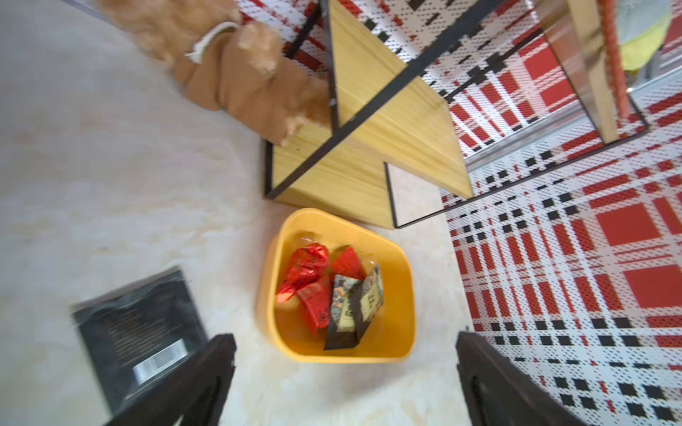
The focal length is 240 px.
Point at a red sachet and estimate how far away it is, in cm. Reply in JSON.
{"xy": [309, 262], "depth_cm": 29.8}
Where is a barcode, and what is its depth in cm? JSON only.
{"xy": [169, 355], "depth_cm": 22.4}
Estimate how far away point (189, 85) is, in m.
0.292
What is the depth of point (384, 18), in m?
0.363
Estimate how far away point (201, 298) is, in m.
0.258
